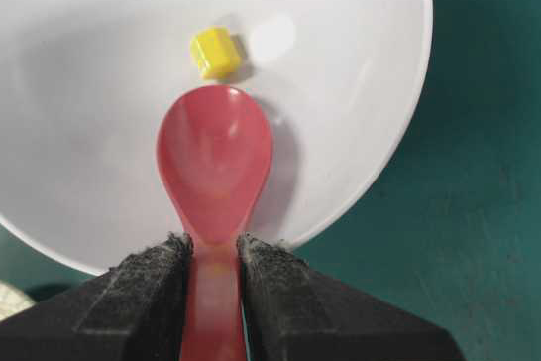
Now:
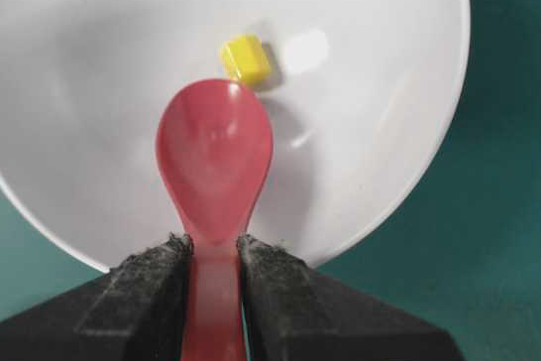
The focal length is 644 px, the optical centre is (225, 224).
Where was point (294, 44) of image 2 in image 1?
[262, 33]
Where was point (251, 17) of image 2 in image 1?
[219, 11]
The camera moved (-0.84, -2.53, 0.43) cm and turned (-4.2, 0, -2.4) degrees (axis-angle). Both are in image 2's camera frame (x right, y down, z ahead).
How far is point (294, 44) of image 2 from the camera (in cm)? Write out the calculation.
Same point in image 1: (262, 33)
Lens distortion: small
Corrected for the turn = (262, 33) rotated by (4.2, 0, 2.4) degrees = (272, -18)
Parallax in y = -18 - 44 = -62 px
Pixels from centre = -18 - 224 = -242 px
Depth = (focal length * move down - pixels from centre * move ahead) / parallax = (644 * (-2.53) - (-242) * 0.43) / (-62) = (-1629.32 - (-104.06)) / (-62) = -1525.26 / (-62) = 24.6 cm
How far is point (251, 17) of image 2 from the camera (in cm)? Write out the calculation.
Same point in image 1: (219, 11)
Lens distortion: small
Corrected for the turn = (219, 11) rotated by (4.2, 0, 2.4) degrees = (229, -43)
Parallax in y = -43 - 17 = -60 px
Pixels from centre = -43 - 224 = -267 px
Depth = (focal length * move down - pixels from centre * move ahead) / parallax = (644 * (-2.53) - (-267) * 0.43) / (-60) = (-1629.32 - (-114.81)) / (-60) = -1514.51 / (-60) = 25.2 cm
